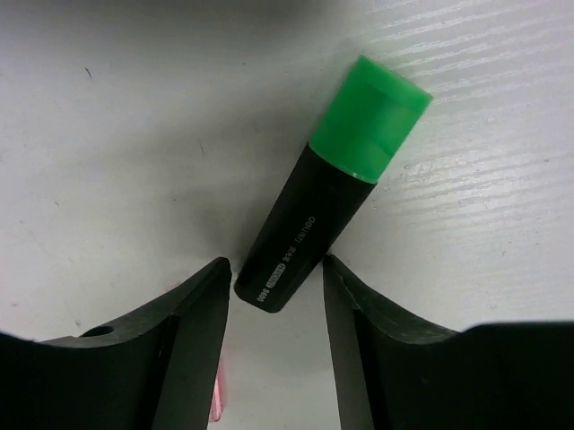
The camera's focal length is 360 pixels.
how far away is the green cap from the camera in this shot 0.109 meters
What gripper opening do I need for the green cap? 0.026 meters
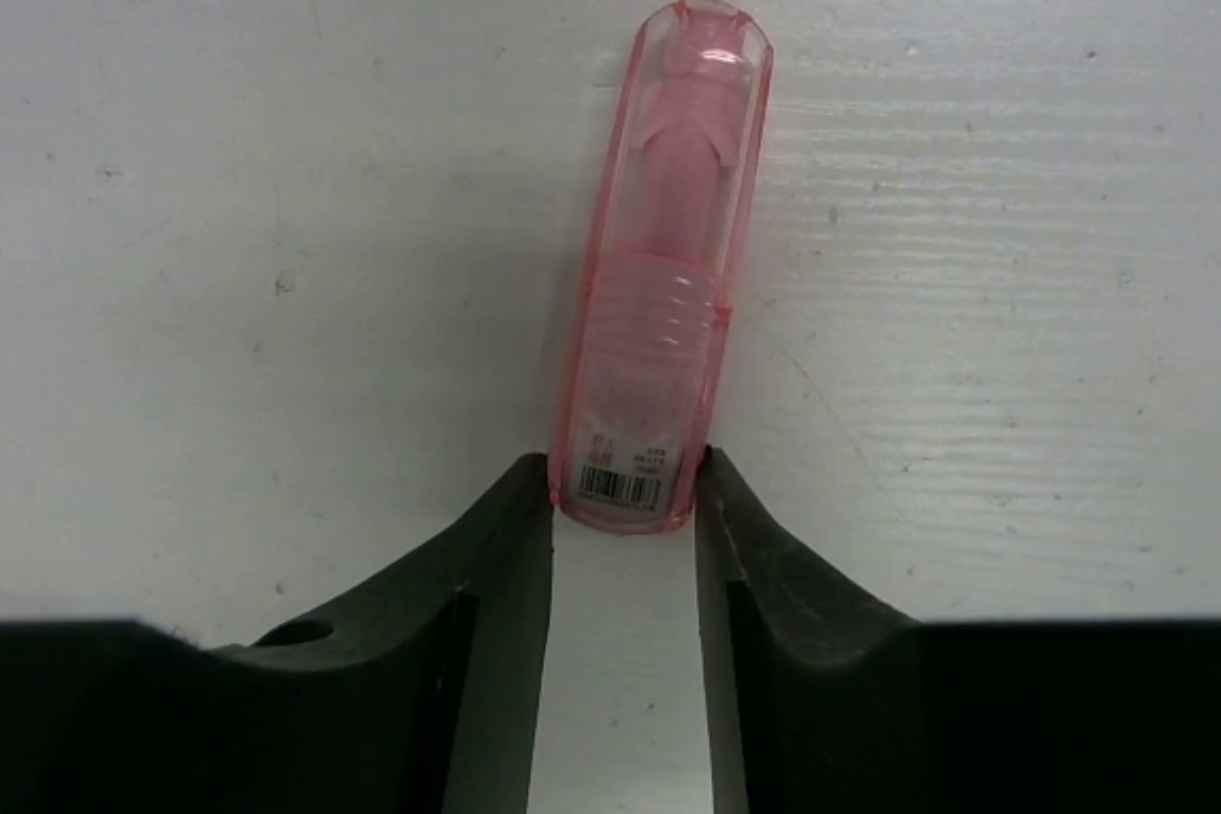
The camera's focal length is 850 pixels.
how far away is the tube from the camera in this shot 0.135 meters
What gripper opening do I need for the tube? 0.025 meters
